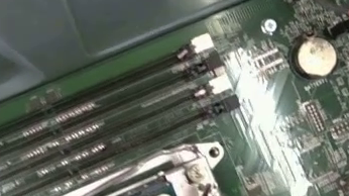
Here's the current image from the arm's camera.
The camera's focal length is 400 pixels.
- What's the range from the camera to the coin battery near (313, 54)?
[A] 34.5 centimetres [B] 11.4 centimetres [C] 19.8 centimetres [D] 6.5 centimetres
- C
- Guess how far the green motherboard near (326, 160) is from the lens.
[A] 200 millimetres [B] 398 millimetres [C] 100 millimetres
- A
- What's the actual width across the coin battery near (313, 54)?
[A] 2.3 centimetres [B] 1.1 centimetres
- A
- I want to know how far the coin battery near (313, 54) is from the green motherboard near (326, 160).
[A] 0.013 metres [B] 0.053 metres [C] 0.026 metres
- B
